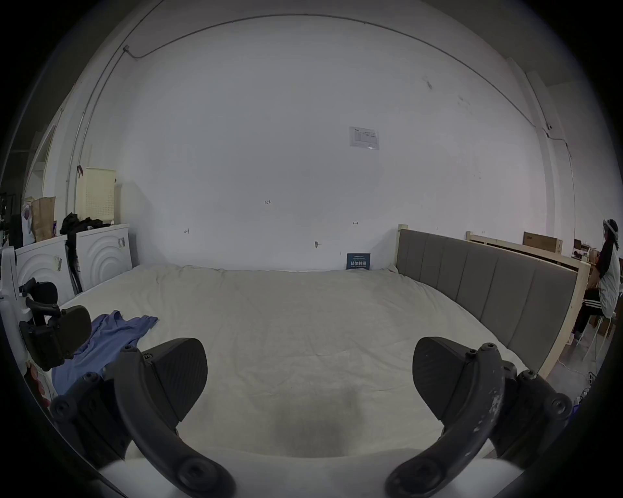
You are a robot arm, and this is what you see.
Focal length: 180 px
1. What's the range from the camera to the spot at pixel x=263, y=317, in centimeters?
about 62.7 cm
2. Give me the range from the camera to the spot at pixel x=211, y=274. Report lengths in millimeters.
about 1026 mm
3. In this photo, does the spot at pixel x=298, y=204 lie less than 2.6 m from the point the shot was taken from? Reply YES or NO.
YES
